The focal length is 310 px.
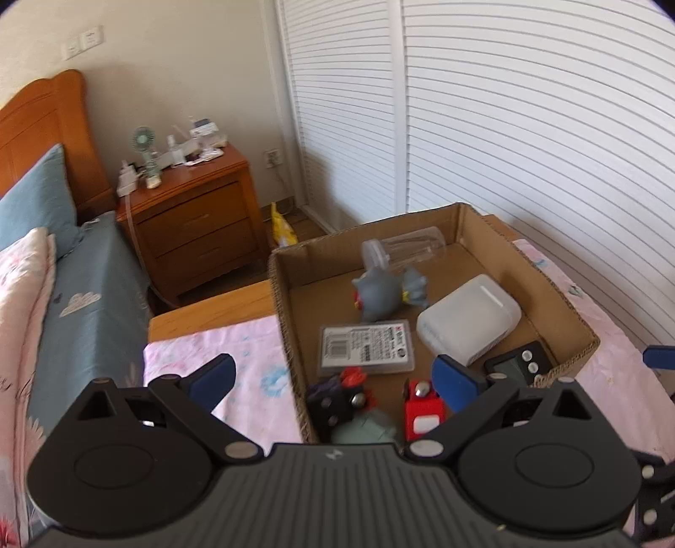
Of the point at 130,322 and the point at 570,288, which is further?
the point at 130,322

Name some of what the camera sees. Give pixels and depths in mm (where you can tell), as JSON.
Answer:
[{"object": "white plastic container", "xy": [468, 325], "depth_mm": 254}, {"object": "wooden nightstand", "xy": [198, 224], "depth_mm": 986}, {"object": "clear jar", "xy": [405, 251]}, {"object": "red toy car", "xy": [422, 415], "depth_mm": 200}, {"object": "barcode label", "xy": [365, 346], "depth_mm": 284}, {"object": "cardboard box", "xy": [279, 295], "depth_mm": 291}]

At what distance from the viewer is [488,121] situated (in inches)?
18.54

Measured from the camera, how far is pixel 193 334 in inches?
13.91

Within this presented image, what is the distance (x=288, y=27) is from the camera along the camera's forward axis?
93.2cm

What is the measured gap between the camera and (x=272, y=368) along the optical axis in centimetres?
31.3

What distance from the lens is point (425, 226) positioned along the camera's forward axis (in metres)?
0.373

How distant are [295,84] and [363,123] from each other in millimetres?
506

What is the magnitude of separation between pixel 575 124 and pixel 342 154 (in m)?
0.845

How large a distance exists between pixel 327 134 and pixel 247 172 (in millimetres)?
349

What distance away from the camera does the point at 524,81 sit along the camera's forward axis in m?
0.359

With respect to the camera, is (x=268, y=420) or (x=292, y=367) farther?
(x=268, y=420)

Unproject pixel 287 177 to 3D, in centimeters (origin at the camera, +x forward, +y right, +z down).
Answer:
(148.6, -22.7, -52.3)

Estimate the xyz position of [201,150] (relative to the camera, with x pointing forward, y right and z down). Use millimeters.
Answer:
(1054, -504, -509)

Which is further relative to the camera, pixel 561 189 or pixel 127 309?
pixel 127 309

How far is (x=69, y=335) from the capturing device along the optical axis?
0.490 meters

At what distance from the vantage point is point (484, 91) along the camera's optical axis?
44.0 cm

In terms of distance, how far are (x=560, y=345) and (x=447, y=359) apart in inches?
8.06
